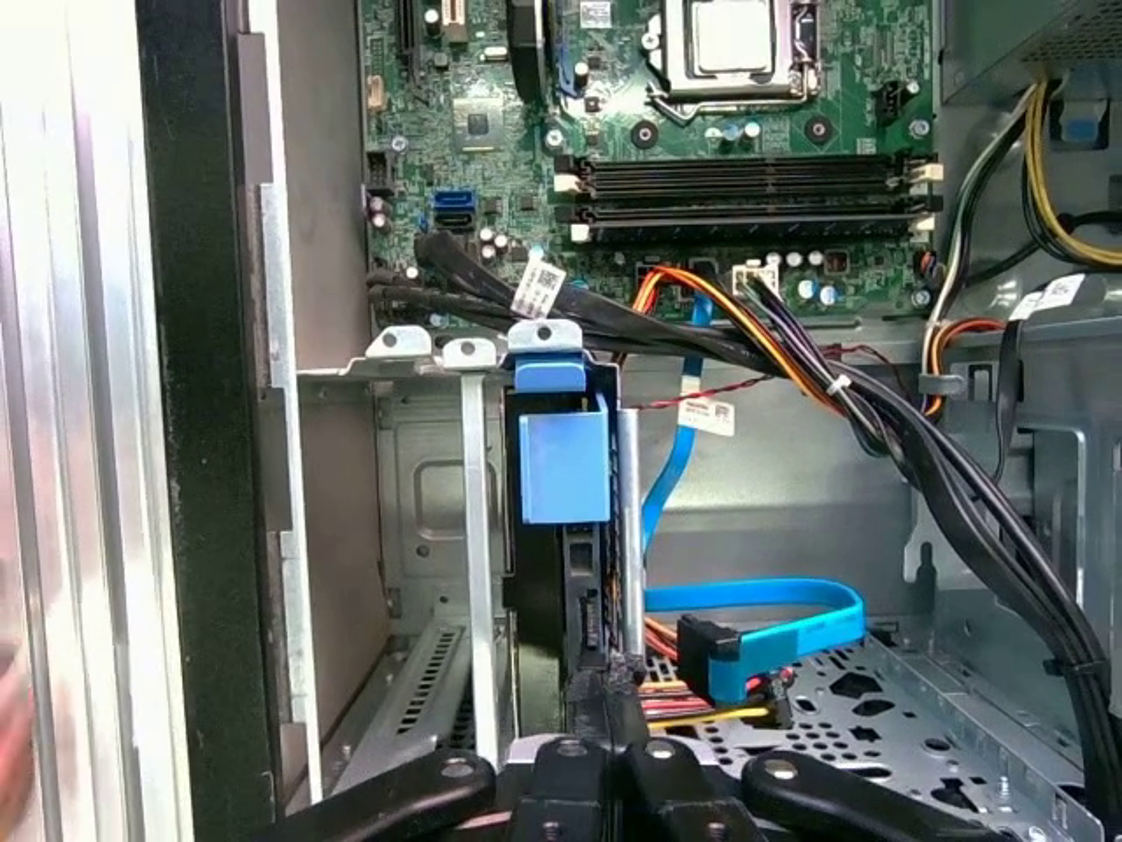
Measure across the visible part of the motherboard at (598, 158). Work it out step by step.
Physical span: about 23.6 cm
Edge pixels: (367, 158), (933, 158)
Apparent span = 933 - 367 = 566 px
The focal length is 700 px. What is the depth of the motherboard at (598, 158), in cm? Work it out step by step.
Distance from the camera = focal length * physical span / apparent span = 700 * 23.6 / 566 = 29.2 cm
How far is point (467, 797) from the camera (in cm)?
10.1
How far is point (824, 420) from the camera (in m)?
0.32
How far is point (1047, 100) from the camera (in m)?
0.28
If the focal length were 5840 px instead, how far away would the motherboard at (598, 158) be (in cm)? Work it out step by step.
Distance from the camera = focal length * physical span / apparent span = 5840 * 23.6 / 566 = 243.5 cm
